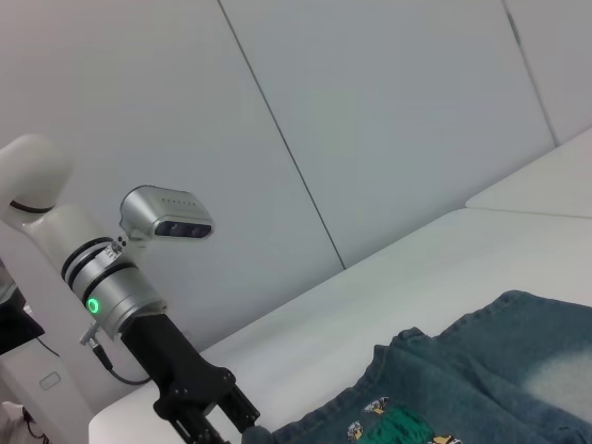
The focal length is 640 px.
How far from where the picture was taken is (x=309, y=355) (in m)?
0.701

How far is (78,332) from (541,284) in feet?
1.820

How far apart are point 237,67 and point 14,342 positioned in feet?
3.125

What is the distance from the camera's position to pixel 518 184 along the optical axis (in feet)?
2.992

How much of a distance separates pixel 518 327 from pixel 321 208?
394 millimetres

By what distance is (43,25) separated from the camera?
0.766 m

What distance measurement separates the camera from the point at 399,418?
51.4 centimetres

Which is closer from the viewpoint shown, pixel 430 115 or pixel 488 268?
pixel 488 268

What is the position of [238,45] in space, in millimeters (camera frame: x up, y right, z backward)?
(229, -75, -836)

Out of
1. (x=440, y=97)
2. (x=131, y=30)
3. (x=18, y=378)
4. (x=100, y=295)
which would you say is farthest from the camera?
(x=18, y=378)

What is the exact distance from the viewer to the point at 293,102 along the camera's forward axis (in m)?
0.868

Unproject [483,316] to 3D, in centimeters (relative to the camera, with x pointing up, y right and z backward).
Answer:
(-8.7, 17.3, -59.8)

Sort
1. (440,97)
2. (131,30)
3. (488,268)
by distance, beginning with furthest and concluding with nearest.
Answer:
1. (440,97)
2. (131,30)
3. (488,268)

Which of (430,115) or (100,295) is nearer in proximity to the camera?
(100,295)

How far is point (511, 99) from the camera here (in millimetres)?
958

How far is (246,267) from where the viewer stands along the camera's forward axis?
2.911 feet

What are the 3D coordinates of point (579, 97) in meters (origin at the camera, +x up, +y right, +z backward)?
(0.189, 0.431, -0.989)

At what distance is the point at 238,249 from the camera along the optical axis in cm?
88.0

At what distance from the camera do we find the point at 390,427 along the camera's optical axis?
510 millimetres

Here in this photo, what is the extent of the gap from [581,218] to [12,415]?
2.568m

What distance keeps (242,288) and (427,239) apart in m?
0.260

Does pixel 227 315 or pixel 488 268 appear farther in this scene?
pixel 227 315

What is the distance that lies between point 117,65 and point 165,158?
0.127 metres
